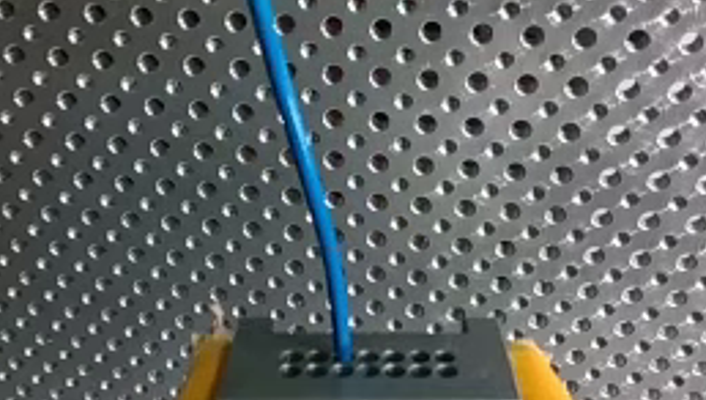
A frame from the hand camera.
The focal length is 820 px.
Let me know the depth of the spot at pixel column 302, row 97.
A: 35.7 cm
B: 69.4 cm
A

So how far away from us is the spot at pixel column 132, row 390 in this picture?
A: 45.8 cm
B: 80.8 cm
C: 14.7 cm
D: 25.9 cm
A

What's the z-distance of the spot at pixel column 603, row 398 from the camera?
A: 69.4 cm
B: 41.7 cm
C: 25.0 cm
B

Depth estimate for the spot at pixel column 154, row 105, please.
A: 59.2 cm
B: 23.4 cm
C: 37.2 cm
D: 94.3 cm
C

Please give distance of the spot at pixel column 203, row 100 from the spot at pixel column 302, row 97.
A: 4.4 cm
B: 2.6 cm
A

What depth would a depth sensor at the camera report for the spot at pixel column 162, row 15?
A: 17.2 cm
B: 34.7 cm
B

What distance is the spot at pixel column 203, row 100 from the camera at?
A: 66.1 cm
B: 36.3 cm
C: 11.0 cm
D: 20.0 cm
B

